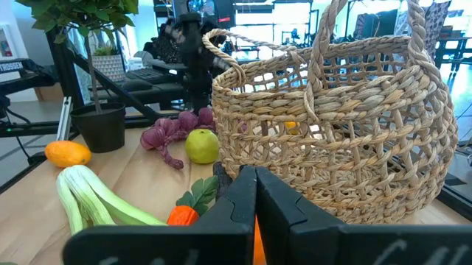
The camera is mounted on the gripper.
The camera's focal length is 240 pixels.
The hand is nearer to either the fruit @ (202, 139) or the basket @ (340, 120), and that one is the basket.
